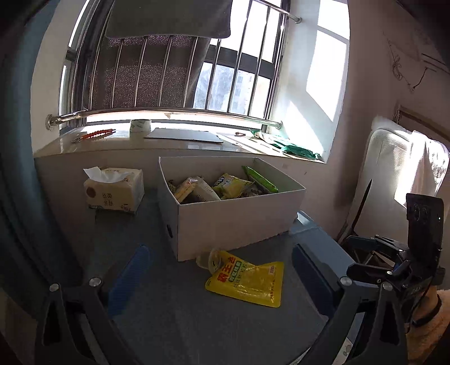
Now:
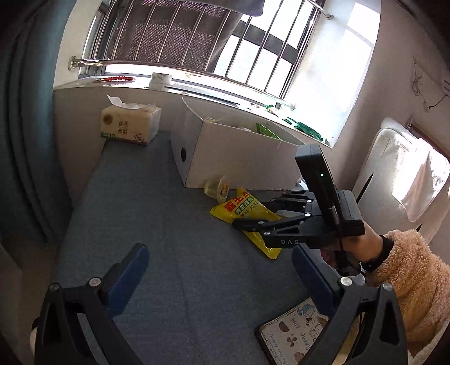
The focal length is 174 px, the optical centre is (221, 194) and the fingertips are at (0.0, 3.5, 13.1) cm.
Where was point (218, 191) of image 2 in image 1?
[209, 264]
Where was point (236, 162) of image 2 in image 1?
[223, 230]
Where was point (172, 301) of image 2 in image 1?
out of view
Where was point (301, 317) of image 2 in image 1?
out of view
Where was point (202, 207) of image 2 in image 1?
[197, 285]
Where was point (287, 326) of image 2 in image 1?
out of view
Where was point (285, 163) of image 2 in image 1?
[277, 210]
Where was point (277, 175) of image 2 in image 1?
[271, 222]
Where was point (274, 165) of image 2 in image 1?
[264, 218]
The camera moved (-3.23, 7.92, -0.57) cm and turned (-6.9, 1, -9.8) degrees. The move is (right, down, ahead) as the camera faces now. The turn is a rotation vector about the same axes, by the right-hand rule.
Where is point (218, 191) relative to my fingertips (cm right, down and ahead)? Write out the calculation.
In image 1: (209, 264)
Lens distortion: too large to triangulate
Estimated depth ≈ 27.1 cm
Right of the camera = (x - centre x) * depth / focal length = (218 - 221) * 27.1 / 174 = -0.5 cm
Down from the camera = (y - centre y) * depth / focal length = (191 - 194) * 27.1 / 174 = -0.5 cm
Offset = (right, down, depth) - fingertips = (-0.5, -0.5, 27.1) - (0.0, 3.5, 13.1) = (-0.5, -4.0, 14.0) cm
Between the fingers? no
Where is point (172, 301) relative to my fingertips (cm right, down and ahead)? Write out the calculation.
In image 1: out of view, so can't triangulate
Estimated depth ≈ 14.2 cm
Right of the camera ≈ -4.8 cm
Down from the camera ≈ 10.6 cm
Offset = (right, down, depth) - fingertips = (-4.8, 10.6, 14.2) - (0.0, 3.5, 13.1) = (-4.8, 7.1, 1.1) cm
Between the fingers? no
